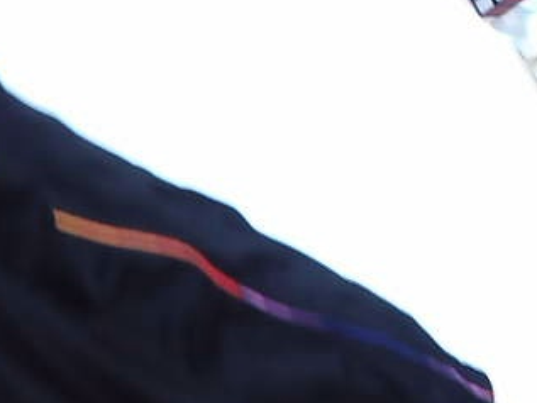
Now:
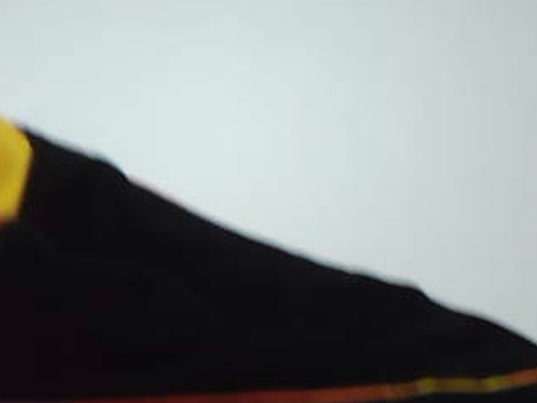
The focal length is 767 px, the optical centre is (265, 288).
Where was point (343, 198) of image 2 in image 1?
[178, 137]
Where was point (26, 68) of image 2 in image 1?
out of view
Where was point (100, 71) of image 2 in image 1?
out of view
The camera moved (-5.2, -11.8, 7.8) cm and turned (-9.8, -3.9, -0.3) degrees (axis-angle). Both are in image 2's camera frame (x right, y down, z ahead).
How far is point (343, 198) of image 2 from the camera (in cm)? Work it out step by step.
In image 1: (178, 137)
Lens distortion: small
Without the rotation = (178, 137) rotated by (9.8, 3.9, 0.3) degrees = (229, -5)
Shift in y = -5 - 198 = -203 px
Pixels from centre = -5 - 288 = -293 px
Depth = (focal length * move down - pixels from centre * move ahead) / shift = (767 * (-11.8) - (-293) * 7.8) / (-203) = (-9050.6 - (-2285.4)) / (-203) = -6765.2 / (-203) = 33.3 cm
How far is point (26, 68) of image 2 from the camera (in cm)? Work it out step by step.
In image 1: out of view, so can't triangulate
Depth by eye: about 25.8 cm
